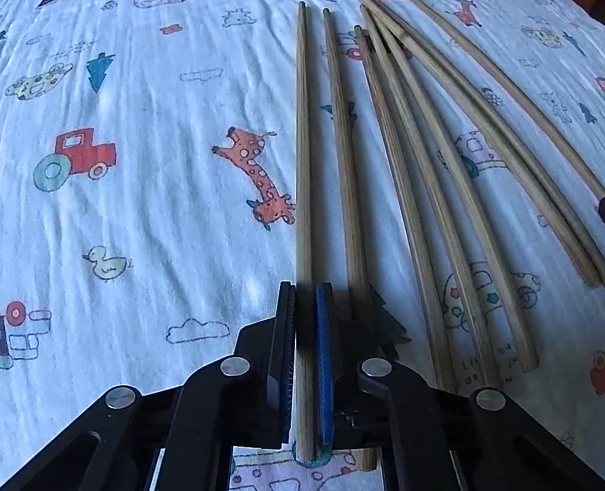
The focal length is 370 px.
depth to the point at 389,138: 15.9 centimetres
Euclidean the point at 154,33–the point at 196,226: 14.0 centimetres
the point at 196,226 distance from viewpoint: 14.1 centimetres
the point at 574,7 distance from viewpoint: 28.6 centimetres
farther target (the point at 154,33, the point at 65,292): The point at 154,33
